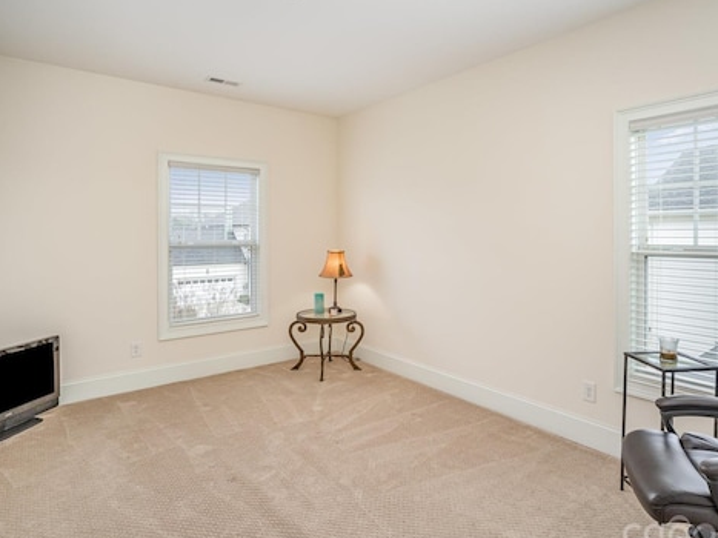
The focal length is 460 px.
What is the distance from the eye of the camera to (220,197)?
461cm

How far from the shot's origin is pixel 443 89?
3.82m

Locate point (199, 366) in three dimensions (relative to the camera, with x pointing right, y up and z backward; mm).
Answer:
(-1470, -902, -4525)

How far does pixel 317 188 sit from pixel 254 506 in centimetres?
343

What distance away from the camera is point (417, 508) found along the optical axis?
7.59 ft

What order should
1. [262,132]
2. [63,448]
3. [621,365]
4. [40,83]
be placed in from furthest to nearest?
[262,132], [40,83], [63,448], [621,365]

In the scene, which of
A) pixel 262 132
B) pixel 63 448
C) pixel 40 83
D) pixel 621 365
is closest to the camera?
pixel 621 365

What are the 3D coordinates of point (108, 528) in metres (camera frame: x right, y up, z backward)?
(-1.13, -1.18, -2.29)

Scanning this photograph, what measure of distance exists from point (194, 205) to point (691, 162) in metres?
3.98

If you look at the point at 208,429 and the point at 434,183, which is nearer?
the point at 208,429

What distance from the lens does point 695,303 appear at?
240 cm

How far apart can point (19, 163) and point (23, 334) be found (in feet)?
4.20

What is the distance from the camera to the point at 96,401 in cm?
395

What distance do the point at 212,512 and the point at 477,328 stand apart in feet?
7.20

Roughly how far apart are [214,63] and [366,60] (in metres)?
1.17

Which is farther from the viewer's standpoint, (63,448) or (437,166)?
(437,166)

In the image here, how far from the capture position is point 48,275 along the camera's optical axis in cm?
383

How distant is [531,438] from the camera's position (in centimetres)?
300

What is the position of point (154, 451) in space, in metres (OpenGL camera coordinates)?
(-1.25, -1.12, -3.06)

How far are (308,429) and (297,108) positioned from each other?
10.4 feet

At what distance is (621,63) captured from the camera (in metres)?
2.57

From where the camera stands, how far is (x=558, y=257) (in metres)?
2.98

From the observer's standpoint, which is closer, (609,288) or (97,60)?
(609,288)
